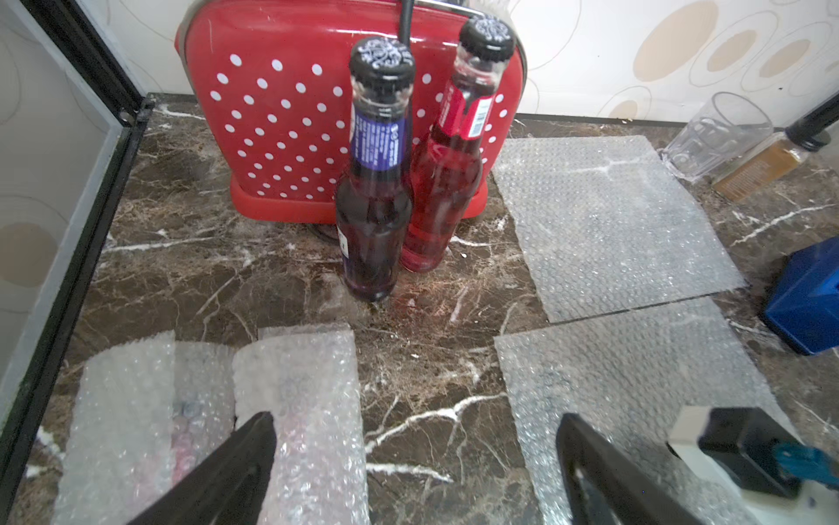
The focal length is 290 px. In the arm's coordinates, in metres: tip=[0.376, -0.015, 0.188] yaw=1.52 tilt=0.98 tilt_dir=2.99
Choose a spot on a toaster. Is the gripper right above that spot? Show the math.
Toaster: at (272, 135)
Spot straight below the gripper: (386, 433)
Offset right in the picture ≈ -0.101 m
Offset up in the picture ≈ 0.185 m
Picture right, in the arm's axes = (cos(yaw), sin(yaw)) = (cos(1.52), sin(1.52)) = (0.051, 0.999)
Picture up, in the arm's axes = (-sin(yaw), cos(yaw)) = (-0.999, 0.051)
Move = offset right * picture right + offset up * picture up = -0.101 * (0.051, 0.999) + 0.185 * (-0.999, 0.051) = (-0.190, -0.091) m
New position = tip + move = (0.376, -0.015) + (-0.190, -0.091) = (0.186, -0.106) m
Distance to move = sqrt((-0.190)^2 + (-0.091)^2) = 0.211 m
Lined up (within 0.02 m)? 0.211 >= 0.02, so no
